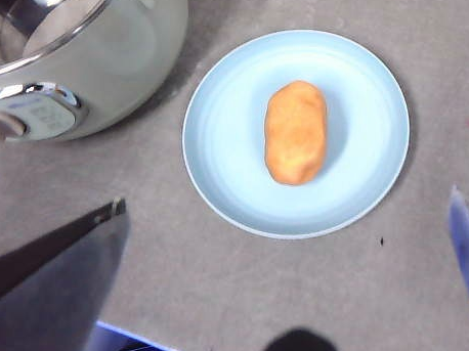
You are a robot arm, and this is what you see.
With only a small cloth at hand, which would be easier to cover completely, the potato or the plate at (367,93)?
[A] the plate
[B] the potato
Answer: [B]
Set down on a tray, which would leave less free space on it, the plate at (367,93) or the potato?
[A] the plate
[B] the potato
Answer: [A]
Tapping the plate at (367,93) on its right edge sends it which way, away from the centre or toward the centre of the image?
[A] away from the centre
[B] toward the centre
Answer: [B]
